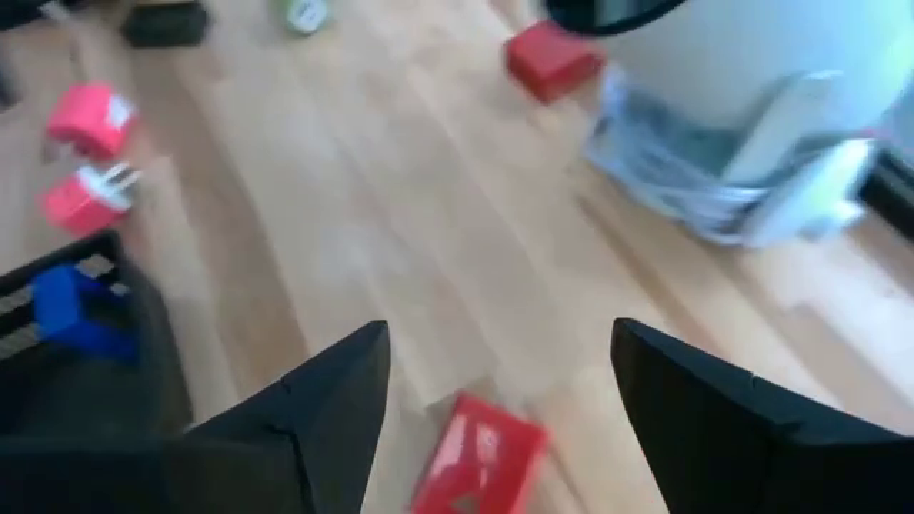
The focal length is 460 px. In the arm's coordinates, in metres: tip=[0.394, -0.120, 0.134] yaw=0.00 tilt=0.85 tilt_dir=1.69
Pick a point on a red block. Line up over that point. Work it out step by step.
Red block: at (474, 456)
Spot straight below the gripper: (525, 421)
Error right in the image ≈ -0.022 m
Error up in the image ≈ -0.018 m
Image right, in the arm's axes = (cos(yaw), sin(yaw)) = (cos(0.00), sin(0.00)) = (1.000, 0.000)
Image up, in the arm's axes = (-sin(yaw), cos(yaw)) = (0.000, 1.000)
Move = error right × image right + error up × image up = -0.022 × (1.000, 0.000) + (-0.018) × (0.000, 1.000) = (-0.022, -0.018) m
Goal = tip + move = (0.394, -0.120) + (-0.022, -0.018) = (0.372, -0.138) m
Length of the move = √((-0.022)² + (-0.018)²) = 0.028 m
Lined up before the move (within 0.02 m)? 0.028 ≥ 0.02, so no
